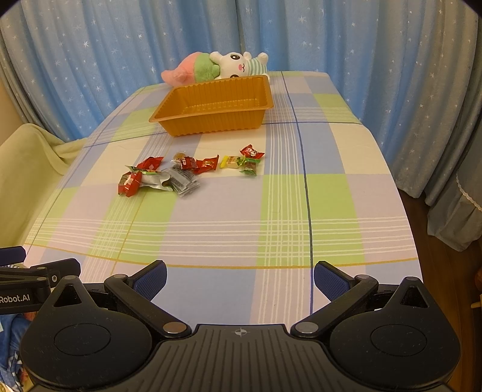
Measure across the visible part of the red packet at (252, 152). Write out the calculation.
Real span ≈ 3.7 cm
Opposite edges: (244, 147), (260, 158)
Span in pixels = √((260 - 244)² + (158 - 147)²) = 19 px
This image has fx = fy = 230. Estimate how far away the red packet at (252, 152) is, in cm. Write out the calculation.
Distance = focal length · real span / span in pixels = 230 · 3.7 / 19 = 44.8 cm
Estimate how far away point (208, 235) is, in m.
0.330
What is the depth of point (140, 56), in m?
0.761
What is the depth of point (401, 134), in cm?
97.3
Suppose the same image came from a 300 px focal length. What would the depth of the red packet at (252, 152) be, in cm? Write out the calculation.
Distance = focal length · real span / span in pixels = 300 · 3.7 / 19 = 58.4 cm
